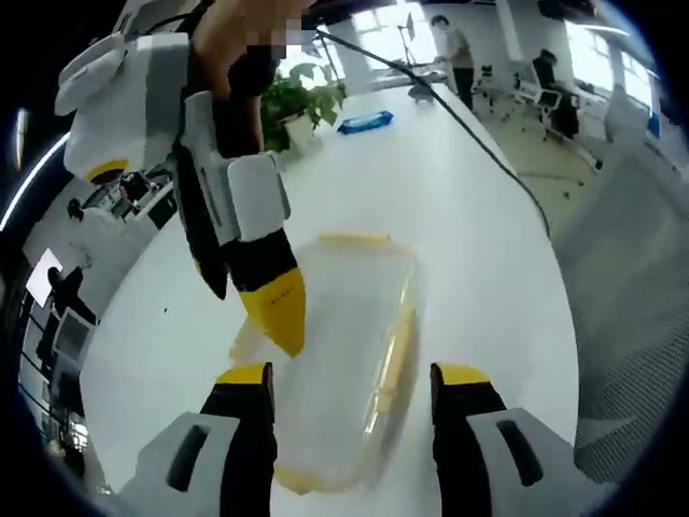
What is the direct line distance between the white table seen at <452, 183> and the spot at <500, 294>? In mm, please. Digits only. 207
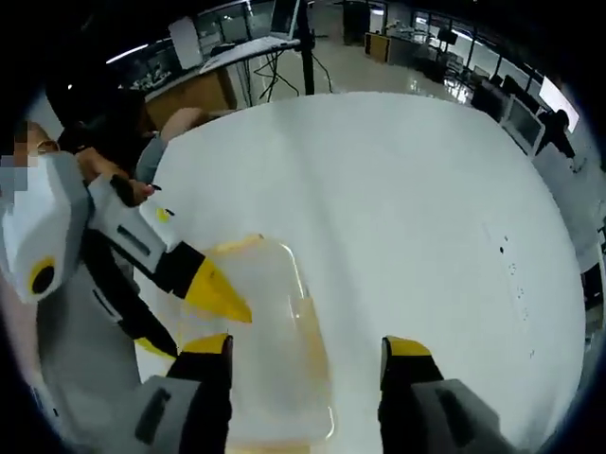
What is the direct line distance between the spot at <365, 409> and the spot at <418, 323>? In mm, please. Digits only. 112
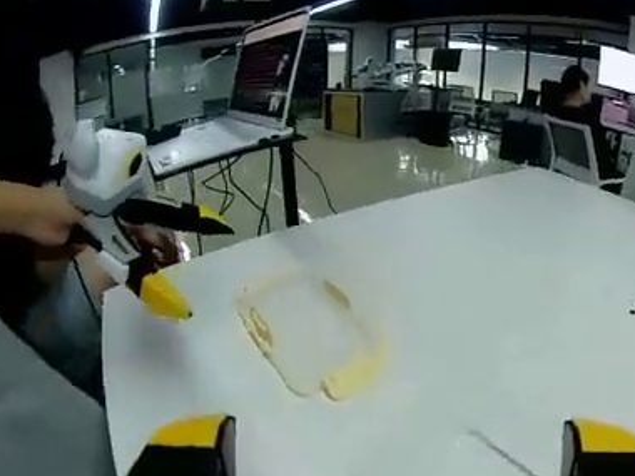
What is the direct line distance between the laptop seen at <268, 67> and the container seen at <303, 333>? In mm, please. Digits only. 545
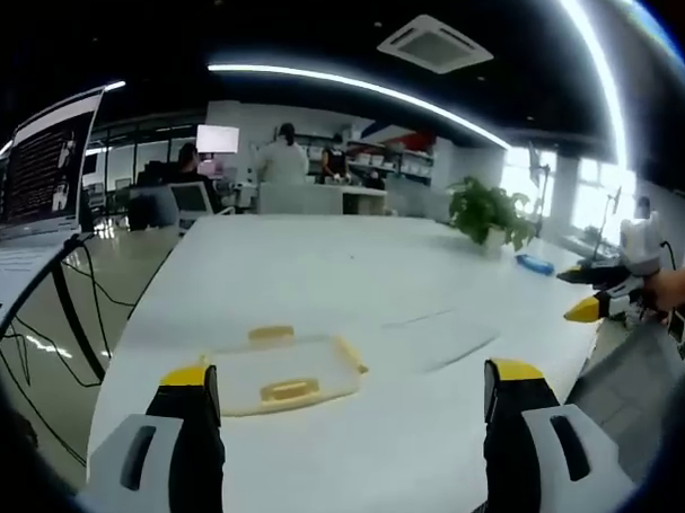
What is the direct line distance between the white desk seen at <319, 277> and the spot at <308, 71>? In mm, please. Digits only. 3896
